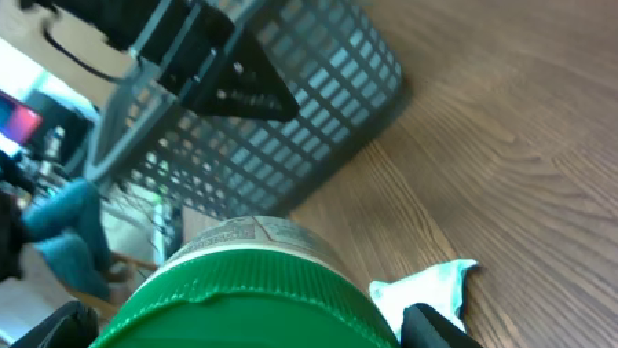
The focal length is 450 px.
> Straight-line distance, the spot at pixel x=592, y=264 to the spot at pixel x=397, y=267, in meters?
About 0.184 meters
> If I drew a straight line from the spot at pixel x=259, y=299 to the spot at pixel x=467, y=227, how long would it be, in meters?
About 0.451 meters
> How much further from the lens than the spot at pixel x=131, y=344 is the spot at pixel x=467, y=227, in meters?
About 0.418 meters
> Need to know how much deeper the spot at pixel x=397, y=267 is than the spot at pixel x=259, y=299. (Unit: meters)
About 0.446 meters
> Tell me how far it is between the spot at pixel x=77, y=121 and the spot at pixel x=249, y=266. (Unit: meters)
About 3.309 meters
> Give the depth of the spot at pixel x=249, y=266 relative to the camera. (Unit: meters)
About 0.078 meters
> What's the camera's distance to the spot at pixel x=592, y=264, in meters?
About 0.392 meters
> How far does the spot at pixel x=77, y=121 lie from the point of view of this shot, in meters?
About 2.948 meters
